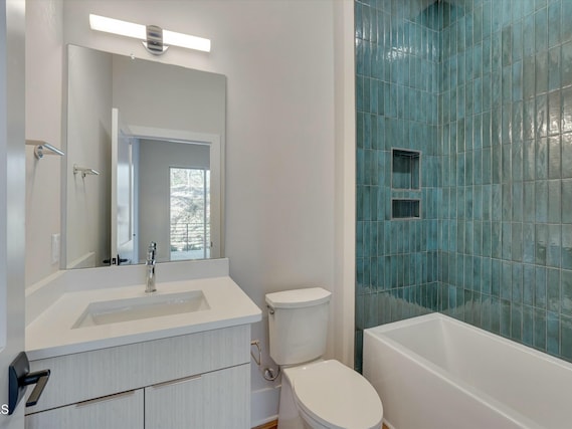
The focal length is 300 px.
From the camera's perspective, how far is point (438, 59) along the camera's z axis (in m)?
2.21

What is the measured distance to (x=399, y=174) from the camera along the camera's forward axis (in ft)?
7.02

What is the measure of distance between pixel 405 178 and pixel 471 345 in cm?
121

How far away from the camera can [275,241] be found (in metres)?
1.81

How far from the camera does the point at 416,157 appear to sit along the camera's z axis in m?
2.18

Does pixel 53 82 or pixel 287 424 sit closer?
pixel 53 82

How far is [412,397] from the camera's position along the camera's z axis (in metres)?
1.53

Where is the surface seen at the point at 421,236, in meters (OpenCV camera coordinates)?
(1.02, 0.17, 2.18)

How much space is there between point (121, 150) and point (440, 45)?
234 centimetres

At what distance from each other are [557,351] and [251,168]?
1962 millimetres

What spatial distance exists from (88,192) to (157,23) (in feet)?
3.04

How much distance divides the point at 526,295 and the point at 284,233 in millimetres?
1471

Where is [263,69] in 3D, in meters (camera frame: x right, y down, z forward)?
(-0.13, -0.86, 1.76)

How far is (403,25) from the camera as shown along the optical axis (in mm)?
2096

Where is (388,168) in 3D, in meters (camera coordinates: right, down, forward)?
(0.72, -0.32, 2.04)

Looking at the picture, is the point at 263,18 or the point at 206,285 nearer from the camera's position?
the point at 206,285

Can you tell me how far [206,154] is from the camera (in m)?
1.65

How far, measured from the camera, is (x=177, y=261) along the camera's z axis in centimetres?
159

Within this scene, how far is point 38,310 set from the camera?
1.09m

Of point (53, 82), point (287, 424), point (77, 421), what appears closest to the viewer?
point (77, 421)

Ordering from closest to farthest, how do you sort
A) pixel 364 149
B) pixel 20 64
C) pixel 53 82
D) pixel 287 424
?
pixel 20 64, pixel 53 82, pixel 287 424, pixel 364 149

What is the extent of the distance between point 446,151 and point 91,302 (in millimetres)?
2356

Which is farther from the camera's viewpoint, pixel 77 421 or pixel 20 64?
pixel 77 421
